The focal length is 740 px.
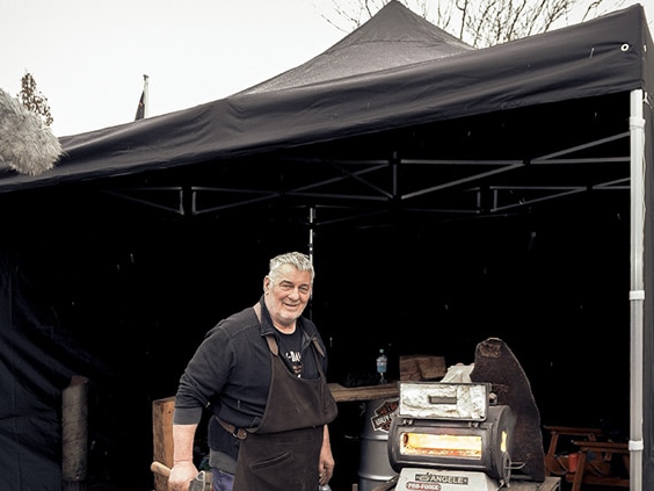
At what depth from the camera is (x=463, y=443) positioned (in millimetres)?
3103

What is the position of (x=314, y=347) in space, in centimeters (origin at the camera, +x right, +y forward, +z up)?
(-6, 364, -50)

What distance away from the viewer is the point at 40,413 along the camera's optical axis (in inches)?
211

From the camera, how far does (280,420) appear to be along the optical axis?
10.9 feet

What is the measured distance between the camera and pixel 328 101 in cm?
346

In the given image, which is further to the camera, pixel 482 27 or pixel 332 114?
pixel 482 27

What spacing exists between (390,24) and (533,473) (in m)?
3.66

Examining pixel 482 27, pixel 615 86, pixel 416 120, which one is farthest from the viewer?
pixel 482 27

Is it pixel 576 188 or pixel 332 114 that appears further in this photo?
pixel 576 188

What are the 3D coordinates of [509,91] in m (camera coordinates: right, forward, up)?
(0.74, 3.00, 0.62)

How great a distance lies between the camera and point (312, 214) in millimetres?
7456

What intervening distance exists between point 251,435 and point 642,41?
2272mm

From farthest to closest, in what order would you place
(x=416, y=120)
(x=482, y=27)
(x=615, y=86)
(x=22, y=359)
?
(x=482, y=27) → (x=22, y=359) → (x=416, y=120) → (x=615, y=86)

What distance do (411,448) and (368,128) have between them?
1.42 metres

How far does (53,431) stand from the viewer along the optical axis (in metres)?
5.50

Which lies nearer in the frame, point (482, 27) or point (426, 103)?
point (426, 103)

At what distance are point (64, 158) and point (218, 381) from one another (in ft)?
6.09

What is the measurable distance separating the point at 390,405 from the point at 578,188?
238cm

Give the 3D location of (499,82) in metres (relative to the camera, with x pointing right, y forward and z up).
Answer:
(0.70, 3.04, 0.66)

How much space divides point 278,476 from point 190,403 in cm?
52

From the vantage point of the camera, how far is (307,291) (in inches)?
137

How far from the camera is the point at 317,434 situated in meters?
3.51

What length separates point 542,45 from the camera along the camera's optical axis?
2942 millimetres
